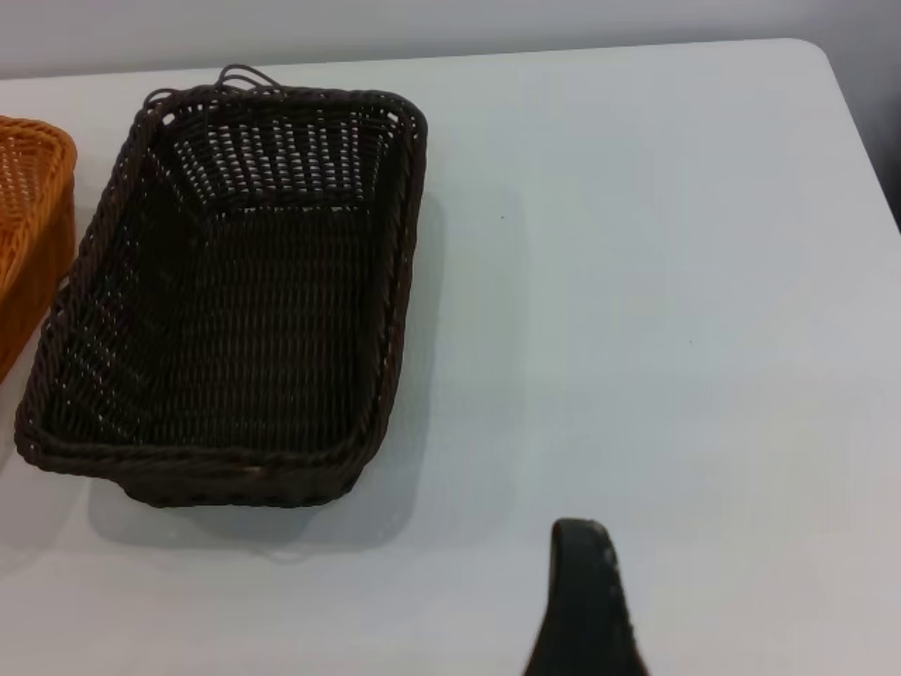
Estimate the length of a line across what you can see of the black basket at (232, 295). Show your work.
Real size ≈ 20.9 cm
Opposite edges: (74, 263), (405, 324)
Size in pixels = √((405 − 74)² + (324 − 263)²) = 337 px
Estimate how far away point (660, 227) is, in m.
0.623
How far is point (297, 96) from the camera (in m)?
0.600
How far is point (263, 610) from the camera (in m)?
0.491
